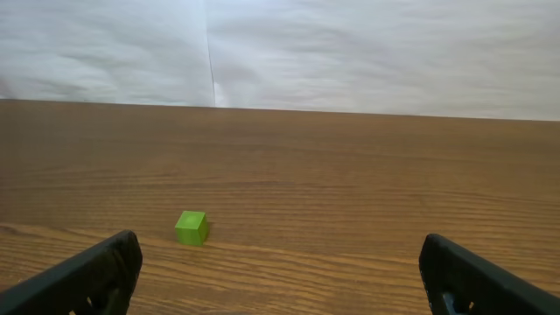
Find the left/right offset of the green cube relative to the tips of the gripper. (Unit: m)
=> Left: 0.096 metres.
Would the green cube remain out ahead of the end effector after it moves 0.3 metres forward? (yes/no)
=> No.
